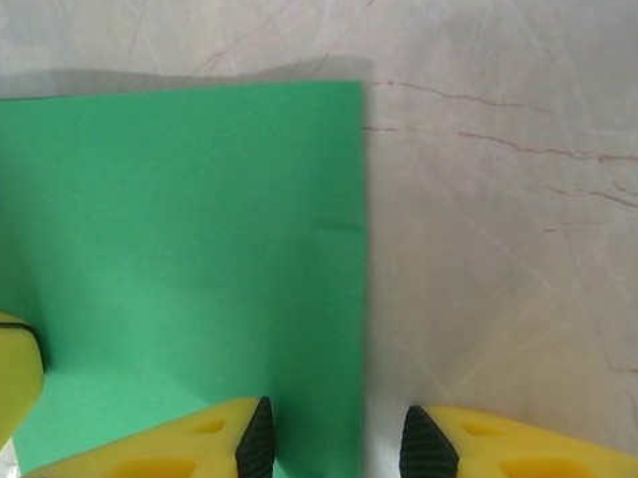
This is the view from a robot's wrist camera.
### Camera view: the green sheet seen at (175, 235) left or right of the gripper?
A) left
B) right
A

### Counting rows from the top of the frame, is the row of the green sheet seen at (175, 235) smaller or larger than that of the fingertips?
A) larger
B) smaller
B

